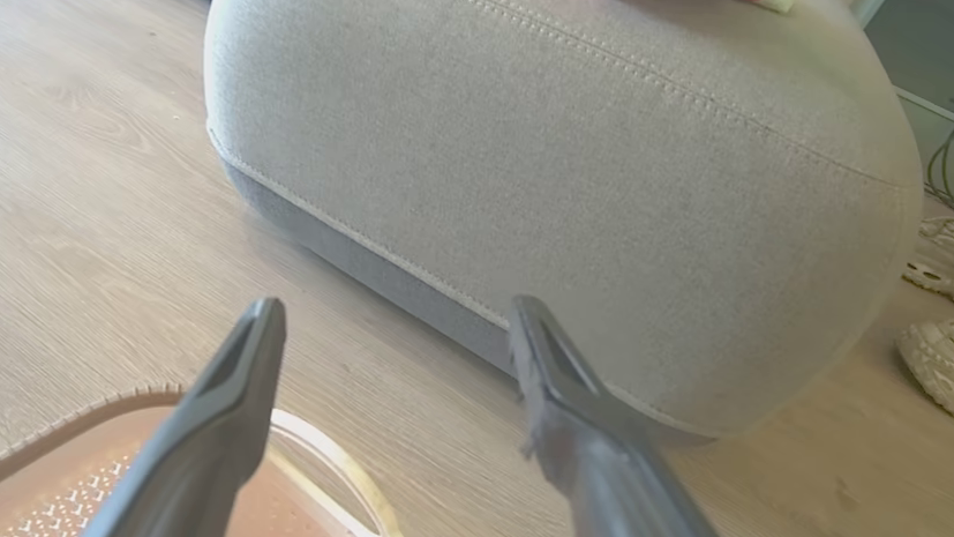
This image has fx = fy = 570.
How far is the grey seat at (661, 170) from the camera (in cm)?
42.5
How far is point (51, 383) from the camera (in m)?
0.459
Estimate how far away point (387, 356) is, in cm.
56.8
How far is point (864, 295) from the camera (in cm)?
36.4
